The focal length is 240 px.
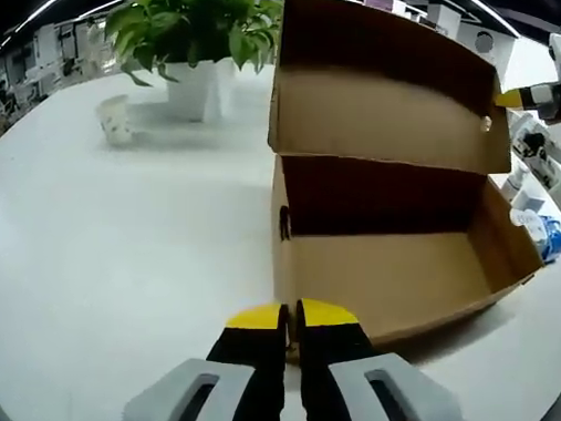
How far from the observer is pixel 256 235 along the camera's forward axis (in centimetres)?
25.2

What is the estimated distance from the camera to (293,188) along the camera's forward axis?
219mm

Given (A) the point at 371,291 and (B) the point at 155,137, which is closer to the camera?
(A) the point at 371,291

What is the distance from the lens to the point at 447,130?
0.722 feet

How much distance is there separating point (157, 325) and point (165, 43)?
0.39 metres

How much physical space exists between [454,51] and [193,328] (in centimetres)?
41.7

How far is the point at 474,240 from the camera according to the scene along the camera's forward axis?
247 mm

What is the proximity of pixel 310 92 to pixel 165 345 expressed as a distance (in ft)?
0.89

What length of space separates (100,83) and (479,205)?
4.435ft

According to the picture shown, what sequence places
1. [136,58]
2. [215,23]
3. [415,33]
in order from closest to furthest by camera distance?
[415,33], [215,23], [136,58]

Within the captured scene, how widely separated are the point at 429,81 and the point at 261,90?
0.47 meters

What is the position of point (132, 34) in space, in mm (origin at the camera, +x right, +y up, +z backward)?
(-234, 267, -230)

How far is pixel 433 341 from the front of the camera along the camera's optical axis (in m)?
0.17

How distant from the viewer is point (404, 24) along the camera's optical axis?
168 millimetres

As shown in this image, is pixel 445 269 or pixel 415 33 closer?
pixel 415 33

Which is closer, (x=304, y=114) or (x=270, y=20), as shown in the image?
(x=304, y=114)

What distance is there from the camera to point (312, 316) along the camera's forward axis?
9.0cm

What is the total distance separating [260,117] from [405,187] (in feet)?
1.08

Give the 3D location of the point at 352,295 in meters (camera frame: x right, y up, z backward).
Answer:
(0.068, -0.082, -0.207)

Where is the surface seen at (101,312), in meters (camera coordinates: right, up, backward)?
(-0.179, -0.105, -0.166)

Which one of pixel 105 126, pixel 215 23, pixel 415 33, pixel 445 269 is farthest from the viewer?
pixel 105 126

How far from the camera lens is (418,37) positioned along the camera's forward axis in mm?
176

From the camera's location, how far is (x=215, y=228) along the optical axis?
0.831ft
